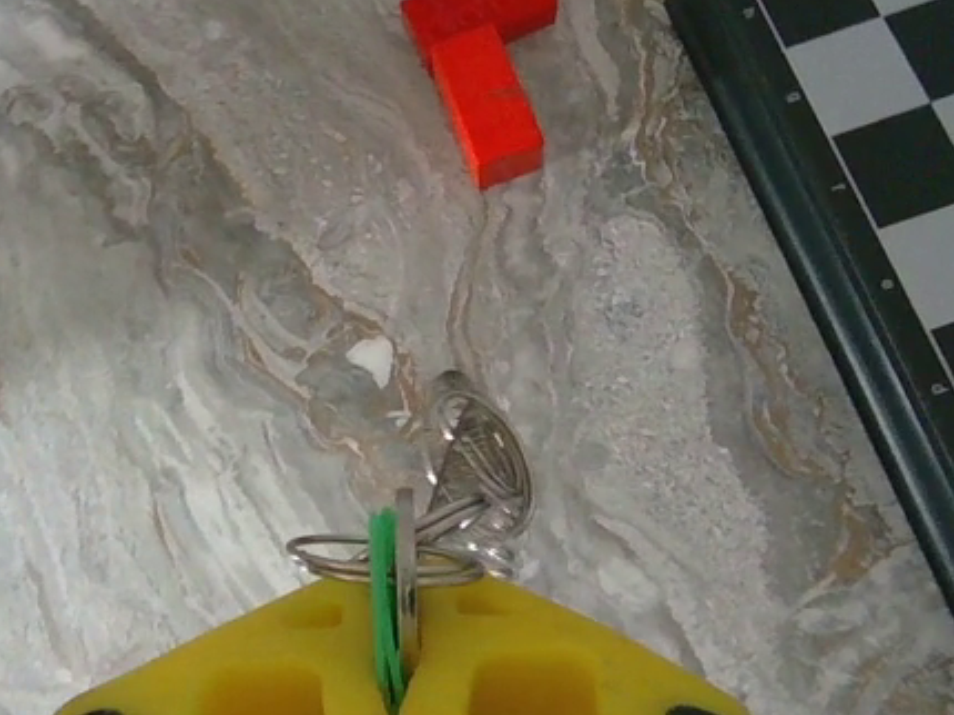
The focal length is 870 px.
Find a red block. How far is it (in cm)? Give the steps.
Location: (502, 141)
Endpoints: (459, 34), (516, 176)
Span in the image = √((516 - 459)² + (176 - 34)²) = 153 px
Physical span ≈ 6.5 cm
Distance from the camera = focal length × physical span / span in the image = 870 × 6.5 / 153 = 37.0 cm
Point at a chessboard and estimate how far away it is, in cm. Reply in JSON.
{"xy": [886, 34], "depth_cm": 33.5}
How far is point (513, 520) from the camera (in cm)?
33.9
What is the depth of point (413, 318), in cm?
36.9
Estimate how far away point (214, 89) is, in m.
0.409
